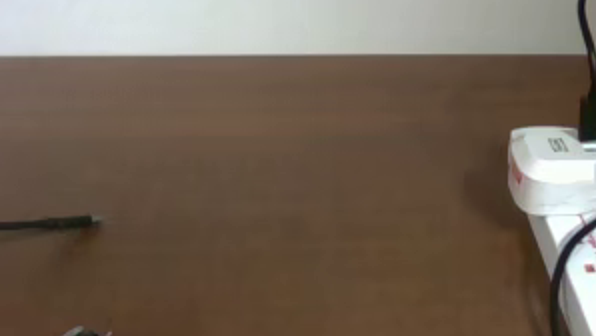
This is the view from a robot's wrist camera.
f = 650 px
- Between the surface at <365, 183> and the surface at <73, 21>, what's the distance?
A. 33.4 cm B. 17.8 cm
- A
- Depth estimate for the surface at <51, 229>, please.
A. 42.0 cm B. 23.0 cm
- A
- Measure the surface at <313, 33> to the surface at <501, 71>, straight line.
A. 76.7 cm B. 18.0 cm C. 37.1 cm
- B
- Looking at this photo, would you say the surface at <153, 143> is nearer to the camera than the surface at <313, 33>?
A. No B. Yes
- B
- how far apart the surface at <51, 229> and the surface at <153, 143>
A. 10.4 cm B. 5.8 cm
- A
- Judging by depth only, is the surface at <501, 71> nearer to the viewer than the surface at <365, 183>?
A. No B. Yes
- A
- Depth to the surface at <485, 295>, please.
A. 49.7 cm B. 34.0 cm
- B
